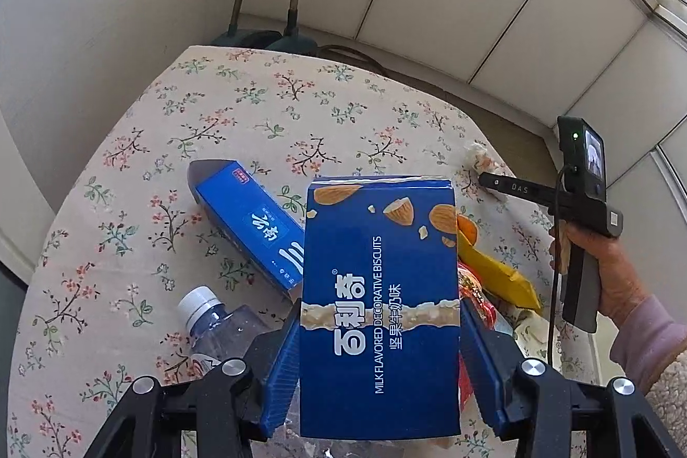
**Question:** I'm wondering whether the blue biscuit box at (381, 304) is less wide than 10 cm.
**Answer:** yes

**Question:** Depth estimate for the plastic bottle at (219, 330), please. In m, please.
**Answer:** 0.164

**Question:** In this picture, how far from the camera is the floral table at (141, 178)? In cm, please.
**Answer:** 23.2

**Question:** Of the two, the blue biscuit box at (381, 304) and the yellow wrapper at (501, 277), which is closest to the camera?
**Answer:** blue biscuit box

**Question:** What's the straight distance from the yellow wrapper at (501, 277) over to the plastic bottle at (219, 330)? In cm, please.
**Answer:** 22.4

